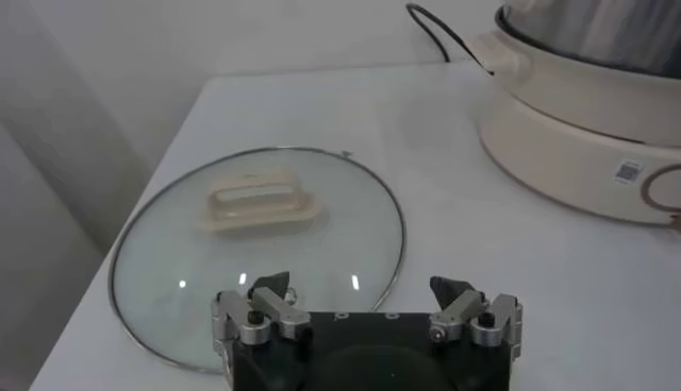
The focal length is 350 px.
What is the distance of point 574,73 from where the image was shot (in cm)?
29.0

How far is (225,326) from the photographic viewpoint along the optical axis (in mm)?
156

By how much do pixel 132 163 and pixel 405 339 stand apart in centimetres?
75.3

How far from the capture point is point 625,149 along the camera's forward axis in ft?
0.968

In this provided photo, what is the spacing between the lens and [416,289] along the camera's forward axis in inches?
11.84

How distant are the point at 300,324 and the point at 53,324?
689mm

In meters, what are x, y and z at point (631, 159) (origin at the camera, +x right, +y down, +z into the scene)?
(0.248, -0.032, 0.297)

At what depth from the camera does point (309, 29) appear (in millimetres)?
606

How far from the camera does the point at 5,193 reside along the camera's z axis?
540 mm

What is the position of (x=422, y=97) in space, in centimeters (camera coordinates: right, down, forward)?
(13.0, -16.1, 56.2)

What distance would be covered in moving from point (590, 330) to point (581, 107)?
0.184 m

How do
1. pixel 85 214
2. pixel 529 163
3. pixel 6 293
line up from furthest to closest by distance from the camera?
pixel 85 214 → pixel 6 293 → pixel 529 163

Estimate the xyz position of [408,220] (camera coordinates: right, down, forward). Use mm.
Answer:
(68, 24, 362)

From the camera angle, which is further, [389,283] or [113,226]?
[113,226]

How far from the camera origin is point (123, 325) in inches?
10.77

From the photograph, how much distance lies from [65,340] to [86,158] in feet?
1.824

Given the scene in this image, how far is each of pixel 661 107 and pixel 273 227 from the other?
1.115ft

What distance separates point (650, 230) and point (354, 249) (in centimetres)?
28.7

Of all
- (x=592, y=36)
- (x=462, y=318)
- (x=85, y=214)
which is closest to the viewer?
(x=462, y=318)

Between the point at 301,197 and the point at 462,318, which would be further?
the point at 301,197

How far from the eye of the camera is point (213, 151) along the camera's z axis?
18.44 inches

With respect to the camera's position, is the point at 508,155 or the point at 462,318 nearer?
the point at 462,318

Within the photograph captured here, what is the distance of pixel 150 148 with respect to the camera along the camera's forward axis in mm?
710
